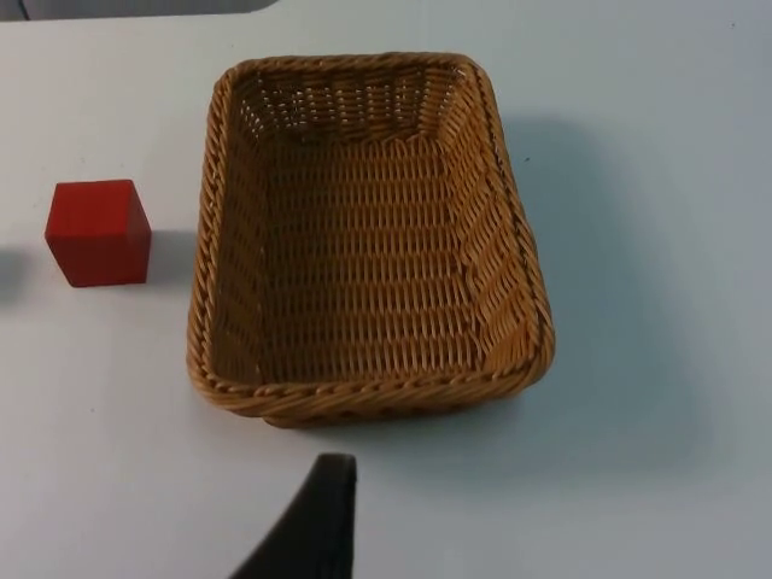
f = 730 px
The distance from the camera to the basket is 0.419 metres.
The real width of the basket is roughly 0.206 metres.
